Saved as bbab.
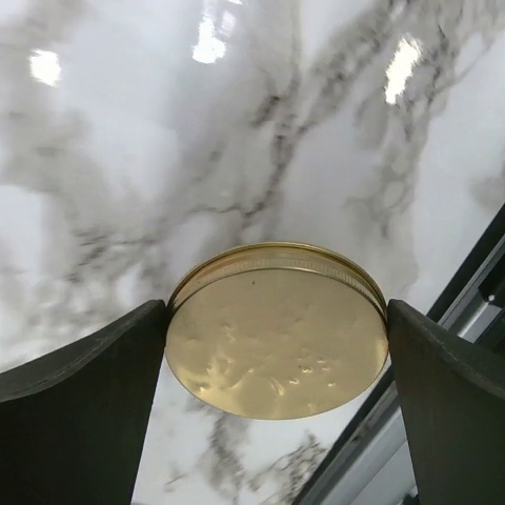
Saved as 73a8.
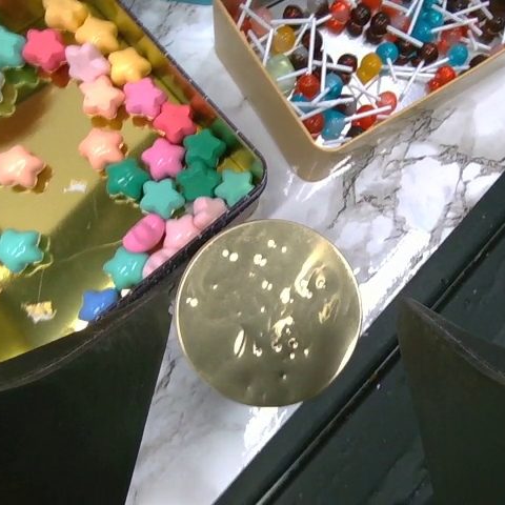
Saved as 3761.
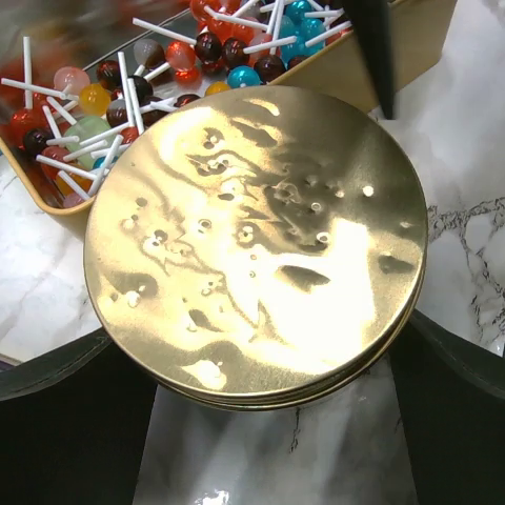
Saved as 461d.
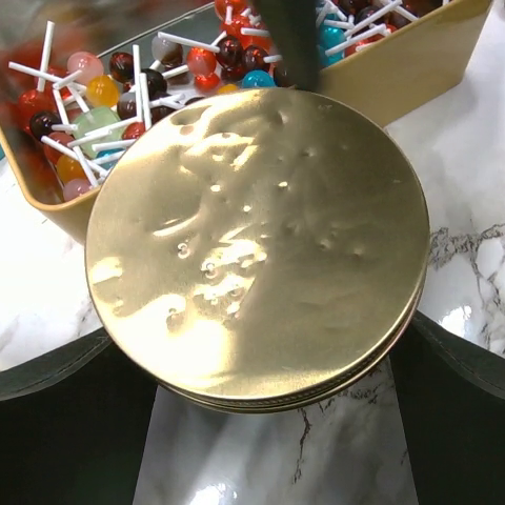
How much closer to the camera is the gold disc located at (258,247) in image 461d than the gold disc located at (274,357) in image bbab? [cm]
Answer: 5
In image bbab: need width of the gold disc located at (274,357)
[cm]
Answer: 8
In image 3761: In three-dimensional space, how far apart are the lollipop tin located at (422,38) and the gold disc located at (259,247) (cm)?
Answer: 14
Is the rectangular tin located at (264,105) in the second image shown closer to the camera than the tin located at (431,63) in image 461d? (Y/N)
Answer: N
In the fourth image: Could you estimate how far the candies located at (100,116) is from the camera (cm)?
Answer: 18
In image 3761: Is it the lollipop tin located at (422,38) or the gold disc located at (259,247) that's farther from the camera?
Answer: lollipop tin
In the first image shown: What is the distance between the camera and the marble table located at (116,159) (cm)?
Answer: 16
